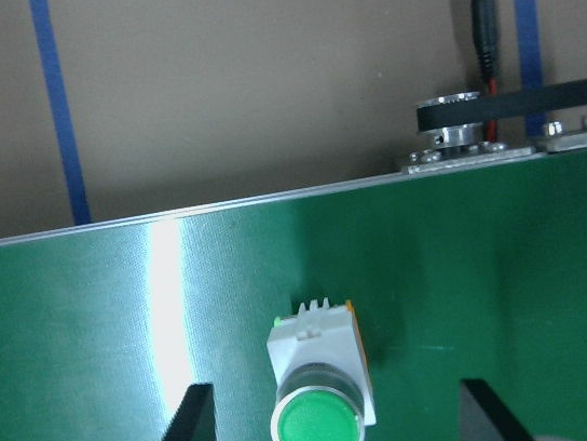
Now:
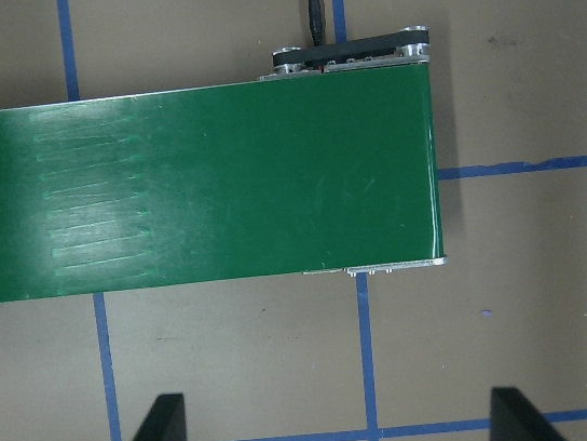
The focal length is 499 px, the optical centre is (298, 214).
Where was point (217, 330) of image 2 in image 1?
out of view
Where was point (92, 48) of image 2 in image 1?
[99, 107]
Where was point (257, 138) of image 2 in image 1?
[411, 287]
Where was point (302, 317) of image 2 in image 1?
out of view
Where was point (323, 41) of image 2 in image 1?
[497, 66]
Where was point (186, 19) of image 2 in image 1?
[250, 46]
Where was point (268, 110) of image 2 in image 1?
[432, 232]
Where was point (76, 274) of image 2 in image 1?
out of view
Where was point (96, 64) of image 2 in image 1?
[108, 133]
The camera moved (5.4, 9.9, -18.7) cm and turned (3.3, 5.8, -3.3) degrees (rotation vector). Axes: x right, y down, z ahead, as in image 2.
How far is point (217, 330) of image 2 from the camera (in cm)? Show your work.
In image 1: out of view, so can't triangulate
Depth by eye ≈ 46.8 cm
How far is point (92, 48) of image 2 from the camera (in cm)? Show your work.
In image 1: (99, 107)
Lens distortion: small
Corrected for the turn = (99, 107) rotated by (-3.3, -5.8, 3.3) degrees = (47, 119)
Parallax in y = 119 − 48 = 71 px
Pixels from centre = 119 − 214 = -95 px
Depth = (focal length × move down − pixels from centre × move ahead) ÷ parallax = (499 × 9.9 − (-95) × (-18.7)) ÷ 71 = (4940.1 − 1776.5) ÷ 71 = 3163.6 ÷ 71 = 44.6 cm
